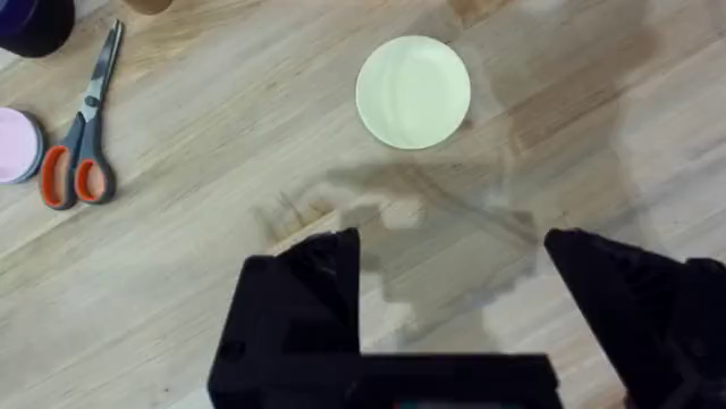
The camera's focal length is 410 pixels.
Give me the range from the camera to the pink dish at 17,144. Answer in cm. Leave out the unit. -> 43.9
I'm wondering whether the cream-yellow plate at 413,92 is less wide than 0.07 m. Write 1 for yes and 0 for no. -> 0
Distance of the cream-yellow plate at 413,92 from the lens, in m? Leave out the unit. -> 0.419
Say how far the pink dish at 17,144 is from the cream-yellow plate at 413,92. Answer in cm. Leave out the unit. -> 42.2
